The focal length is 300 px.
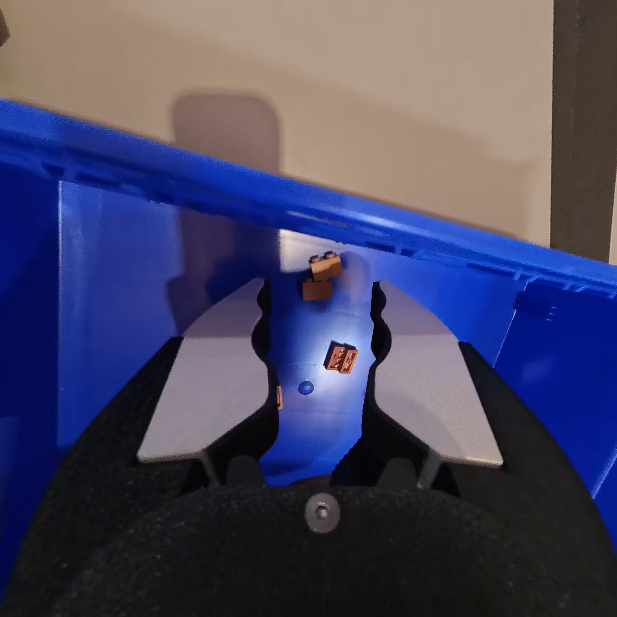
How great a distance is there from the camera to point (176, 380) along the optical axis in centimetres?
8.0

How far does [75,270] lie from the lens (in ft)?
0.483

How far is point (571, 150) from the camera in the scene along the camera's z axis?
0.555 ft

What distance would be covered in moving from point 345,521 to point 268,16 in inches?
7.17

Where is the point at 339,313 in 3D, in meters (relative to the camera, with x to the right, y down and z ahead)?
(0.019, 0.002, 0.176)

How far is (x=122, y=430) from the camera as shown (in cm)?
6.9

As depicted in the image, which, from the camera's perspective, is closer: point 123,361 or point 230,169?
point 230,169

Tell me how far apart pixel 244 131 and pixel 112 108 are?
0.181 ft

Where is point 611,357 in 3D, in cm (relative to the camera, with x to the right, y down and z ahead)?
(15.2, 2.4, 14.3)

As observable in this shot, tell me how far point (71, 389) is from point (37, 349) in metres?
0.032

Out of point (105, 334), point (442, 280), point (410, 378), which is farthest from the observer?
point (442, 280)

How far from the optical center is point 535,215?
179mm

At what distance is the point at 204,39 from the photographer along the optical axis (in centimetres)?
12.9

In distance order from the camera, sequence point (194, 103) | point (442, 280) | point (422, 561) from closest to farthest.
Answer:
point (422, 561) < point (194, 103) < point (442, 280)

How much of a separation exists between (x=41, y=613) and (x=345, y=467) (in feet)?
0.625

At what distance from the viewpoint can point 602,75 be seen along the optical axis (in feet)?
0.517

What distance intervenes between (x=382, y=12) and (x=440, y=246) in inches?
5.32

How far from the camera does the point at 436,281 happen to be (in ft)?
0.587

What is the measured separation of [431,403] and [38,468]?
194 mm

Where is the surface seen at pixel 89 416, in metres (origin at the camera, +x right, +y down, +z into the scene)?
(-0.117, 0.058, 0.171)

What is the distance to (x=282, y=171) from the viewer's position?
15.1cm

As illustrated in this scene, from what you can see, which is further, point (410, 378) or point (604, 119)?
point (604, 119)

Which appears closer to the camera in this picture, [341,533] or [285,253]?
[341,533]
